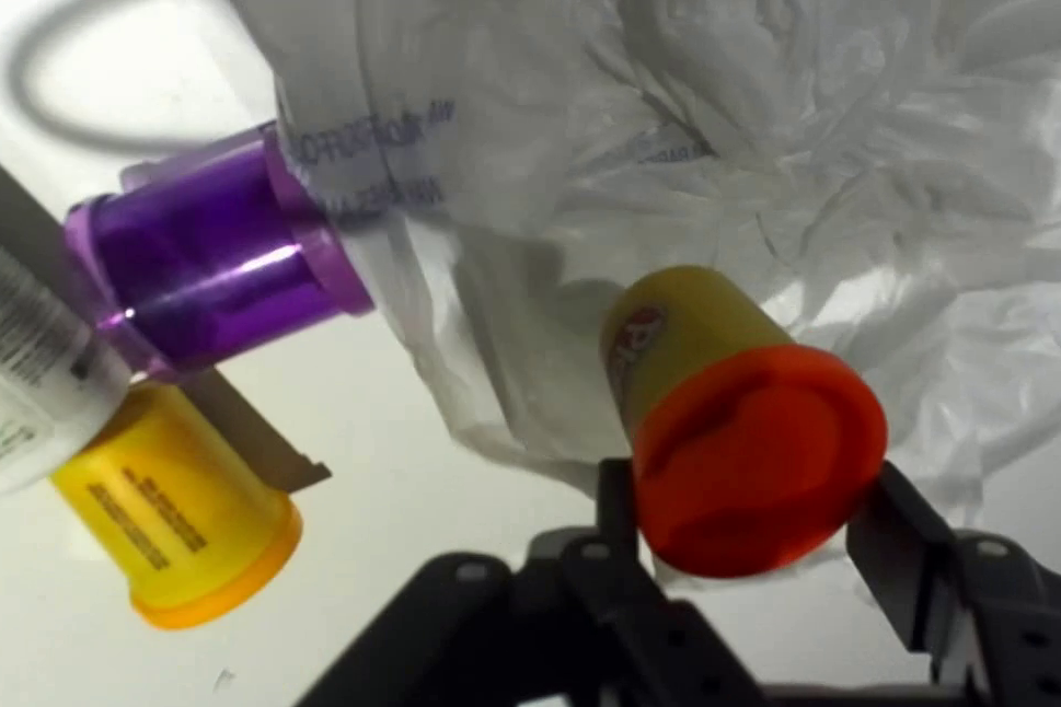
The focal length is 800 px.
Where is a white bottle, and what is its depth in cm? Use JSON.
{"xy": [11, 375], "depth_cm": 17.5}
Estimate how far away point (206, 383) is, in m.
0.24
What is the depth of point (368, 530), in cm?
29.2
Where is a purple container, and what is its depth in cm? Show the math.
Location: (210, 261)
Edge pixels: (84, 308), (323, 216)
Size in the image = √((323 - 84)² + (308 - 216)²) = 256 px
Physical size ≈ 5.6 cm
Distance = focal length · physical size / size in the image = 800 · 5.6 / 256 = 17.5 cm
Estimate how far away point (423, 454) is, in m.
0.28
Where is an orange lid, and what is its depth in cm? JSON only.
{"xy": [760, 441], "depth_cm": 14.4}
